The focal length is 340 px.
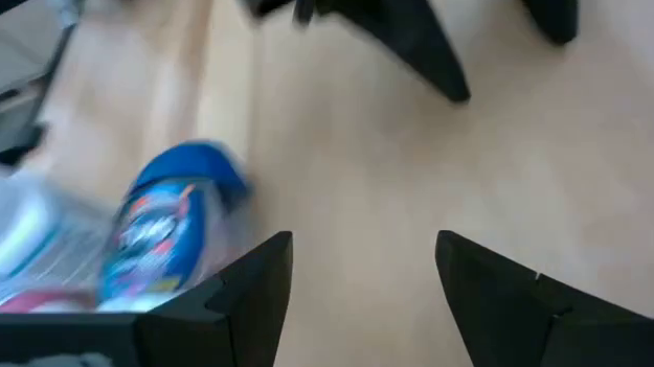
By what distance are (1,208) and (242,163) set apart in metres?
0.105

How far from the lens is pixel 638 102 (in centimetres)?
13.5

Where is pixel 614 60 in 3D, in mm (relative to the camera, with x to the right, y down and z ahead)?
(126, -54, 145)

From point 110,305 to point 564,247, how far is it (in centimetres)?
16.8

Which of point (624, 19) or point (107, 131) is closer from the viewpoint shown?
point (624, 19)

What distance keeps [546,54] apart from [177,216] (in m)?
0.180

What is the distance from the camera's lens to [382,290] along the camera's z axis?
5.54 inches

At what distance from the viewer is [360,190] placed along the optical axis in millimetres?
163

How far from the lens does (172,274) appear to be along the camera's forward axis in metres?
0.124

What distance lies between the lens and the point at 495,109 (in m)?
0.156

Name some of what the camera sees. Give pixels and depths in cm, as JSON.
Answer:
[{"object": "blue bottle", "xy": [166, 231], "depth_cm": 13.0}]

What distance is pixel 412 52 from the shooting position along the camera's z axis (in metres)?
0.143

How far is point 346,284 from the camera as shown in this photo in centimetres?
14.7

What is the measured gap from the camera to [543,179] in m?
0.136

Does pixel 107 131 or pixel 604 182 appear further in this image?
pixel 107 131

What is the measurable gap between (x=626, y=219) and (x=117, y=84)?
0.345m

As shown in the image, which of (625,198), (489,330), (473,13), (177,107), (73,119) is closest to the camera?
(489,330)

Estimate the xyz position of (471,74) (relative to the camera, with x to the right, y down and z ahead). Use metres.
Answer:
(0.072, -0.054, 0.168)
